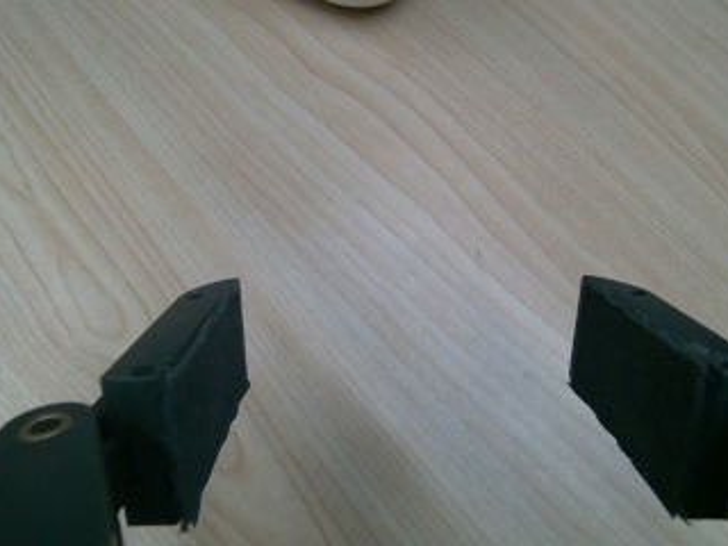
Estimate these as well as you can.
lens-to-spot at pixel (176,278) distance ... 0.148 m.
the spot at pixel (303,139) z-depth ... 0.178 m.
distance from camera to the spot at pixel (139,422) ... 0.065 m.
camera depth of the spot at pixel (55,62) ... 0.171 m.
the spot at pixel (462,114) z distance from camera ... 0.198 m.
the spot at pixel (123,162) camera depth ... 0.160 m.
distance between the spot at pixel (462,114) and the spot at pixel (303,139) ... 0.066 m.
